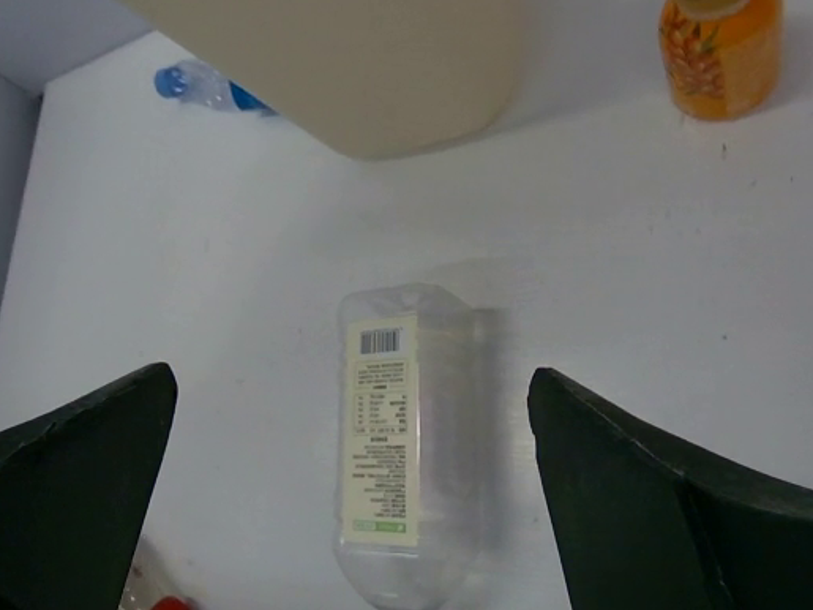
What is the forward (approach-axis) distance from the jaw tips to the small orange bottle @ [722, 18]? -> 23.9 centimeters.
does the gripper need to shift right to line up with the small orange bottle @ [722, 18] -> Yes.
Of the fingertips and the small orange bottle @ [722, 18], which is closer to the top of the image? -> The small orange bottle @ [722, 18].
